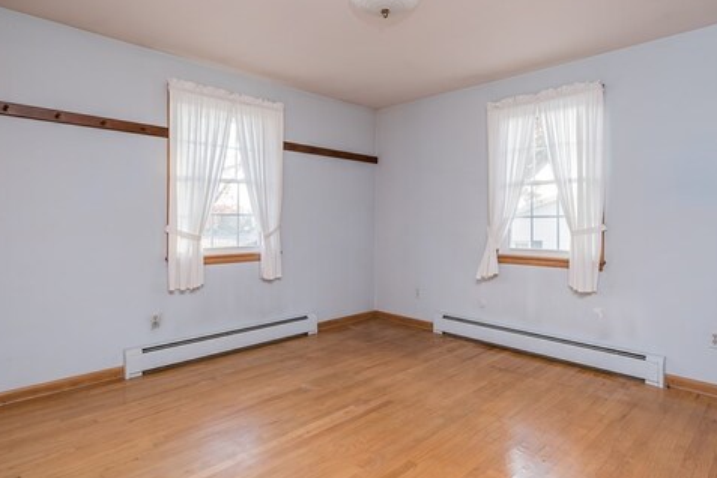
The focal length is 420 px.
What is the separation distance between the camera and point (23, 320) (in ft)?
10.4

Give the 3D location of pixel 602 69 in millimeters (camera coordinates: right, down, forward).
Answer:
(2102, -1455, 3444)

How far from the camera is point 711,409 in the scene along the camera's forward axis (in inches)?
106

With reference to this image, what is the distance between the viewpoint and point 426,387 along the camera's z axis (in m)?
3.22

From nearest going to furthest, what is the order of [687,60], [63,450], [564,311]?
[63,450], [687,60], [564,311]

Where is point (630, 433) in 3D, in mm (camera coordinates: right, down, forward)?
(1639, 1169, 2425)

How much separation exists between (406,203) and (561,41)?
2.46m

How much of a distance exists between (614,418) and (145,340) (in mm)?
3611

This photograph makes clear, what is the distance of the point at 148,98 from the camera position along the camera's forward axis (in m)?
3.68

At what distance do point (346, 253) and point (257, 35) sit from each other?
267 centimetres

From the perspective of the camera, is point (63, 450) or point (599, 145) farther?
point (599, 145)

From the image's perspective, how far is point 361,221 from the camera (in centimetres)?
539

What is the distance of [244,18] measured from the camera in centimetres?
305

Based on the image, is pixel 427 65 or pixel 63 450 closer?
pixel 63 450

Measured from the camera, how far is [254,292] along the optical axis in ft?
14.5

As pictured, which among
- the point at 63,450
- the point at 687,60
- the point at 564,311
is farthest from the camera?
the point at 564,311

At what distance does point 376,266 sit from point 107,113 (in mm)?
3311

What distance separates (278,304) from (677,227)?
372cm

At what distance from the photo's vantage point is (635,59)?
3.25 metres

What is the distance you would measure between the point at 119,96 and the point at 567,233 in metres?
4.02

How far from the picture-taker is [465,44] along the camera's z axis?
10.9ft

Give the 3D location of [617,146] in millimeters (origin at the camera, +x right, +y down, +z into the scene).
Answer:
(2176, -775, 3359)

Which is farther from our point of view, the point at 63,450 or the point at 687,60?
the point at 687,60
